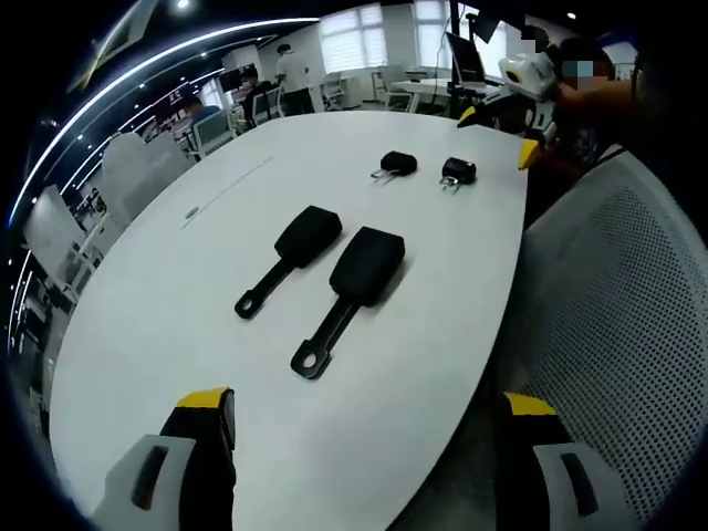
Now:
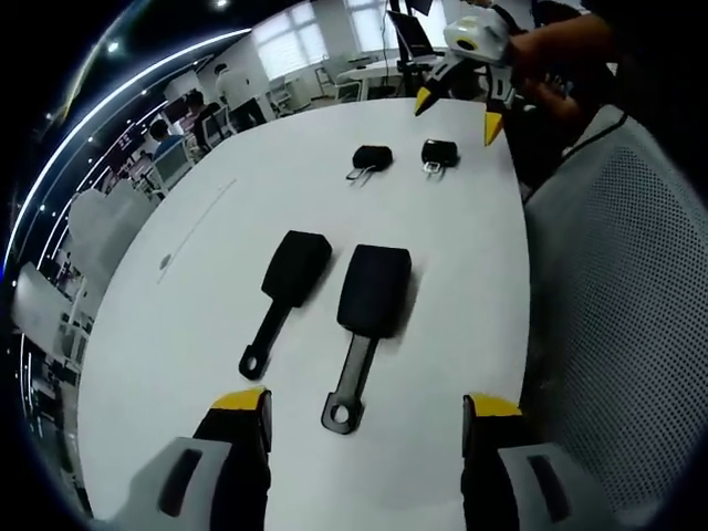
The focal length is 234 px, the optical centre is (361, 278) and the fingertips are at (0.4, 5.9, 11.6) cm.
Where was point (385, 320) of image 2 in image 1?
[370, 291]
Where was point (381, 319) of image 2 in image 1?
[366, 289]
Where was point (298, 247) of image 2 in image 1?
[313, 219]
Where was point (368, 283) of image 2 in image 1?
[363, 256]
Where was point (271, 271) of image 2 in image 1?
[286, 234]
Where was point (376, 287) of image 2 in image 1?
[368, 260]
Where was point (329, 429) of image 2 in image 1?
[296, 372]
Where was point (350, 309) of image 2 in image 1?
[341, 276]
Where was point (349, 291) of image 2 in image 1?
[344, 261]
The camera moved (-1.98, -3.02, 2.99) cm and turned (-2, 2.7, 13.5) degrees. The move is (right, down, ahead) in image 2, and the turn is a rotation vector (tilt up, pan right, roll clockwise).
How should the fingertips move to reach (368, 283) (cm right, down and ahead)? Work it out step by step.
Same point in image 1: (363, 256)
Lens distortion: small
Without the rotation = (363, 256) rotated by (2, -2.7, -13.5) degrees = (346, 249)
Disparity in y = 249 − 283 = -34 px
Pixels from centre = 249 − 278 = -29 px
Depth = (focal length × move down − pixels from centre × move ahead) ÷ disparity = (234 × (-3.02) − (-29) × 2.99) ÷ (-34) = (-706.68 − (-86.71)) ÷ (-34) = -619.97 ÷ (-34) = 18.2 cm
Right of the camera = (x − centre x) × depth ÷ focal length = (368 − 361) × 18.2 ÷ 234 = 0.5 cm
Down from the camera = (y − centre y) × depth ÷ focal length = (283 − 278) × 18.2 ÷ 234 = 0.4 cm
Offset = (right, down, depth) − fingertips = (0.5, 0.4, 18.2) − (0.4, 5.9, 11.6) = (0.1, -5.5, 6.6) cm
Between the fingers? no
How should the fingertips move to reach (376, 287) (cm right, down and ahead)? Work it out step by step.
Same point in image 1: (368, 260)
Lens distortion: small
Without the rotation = (368, 260) rotated by (2, -2.7, -13.5) degrees = (352, 252)
Disparity in y = 252 − 287 = -35 px
Pixels from centre = 252 − 278 = -26 px
Depth = (focal length × move down − pixels from centre × move ahead) ÷ disparity = (234 × (-3.02) − (-26) × 2.99) ÷ (-35) = (-706.68 − (-77.74)) ÷ (-35) = -628.94 ÷ (-35) = 18.0 cm
Right of the camera = (x − centre x) × depth ÷ focal length = (376 − 361) × 18.0 ÷ 234 = 1.2 cm
Down from the camera = (y − centre y) × depth ÷ focal length = (287 − 278) × 18.0 ÷ 234 = 0.7 cm
Offset = (right, down, depth) − fingertips = (1.2, 0.7, 18.0) − (0.4, 5.9, 11.6) = (0.8, -5.2, 6.4) cm
Between the fingers? no
